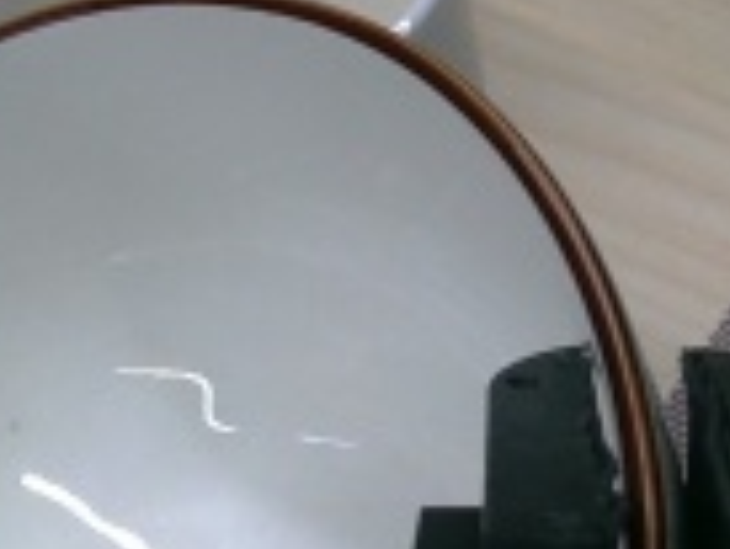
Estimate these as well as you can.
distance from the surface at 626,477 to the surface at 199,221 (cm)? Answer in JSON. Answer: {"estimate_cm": 6.5}
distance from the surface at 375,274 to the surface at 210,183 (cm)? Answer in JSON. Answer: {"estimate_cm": 1.9}
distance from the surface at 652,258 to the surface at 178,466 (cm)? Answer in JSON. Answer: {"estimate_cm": 14.2}
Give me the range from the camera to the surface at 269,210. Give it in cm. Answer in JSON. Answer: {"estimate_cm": 12.0}
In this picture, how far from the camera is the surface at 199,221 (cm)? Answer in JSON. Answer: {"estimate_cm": 12.4}
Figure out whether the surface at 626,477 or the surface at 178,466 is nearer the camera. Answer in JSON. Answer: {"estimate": "surface at 626,477"}
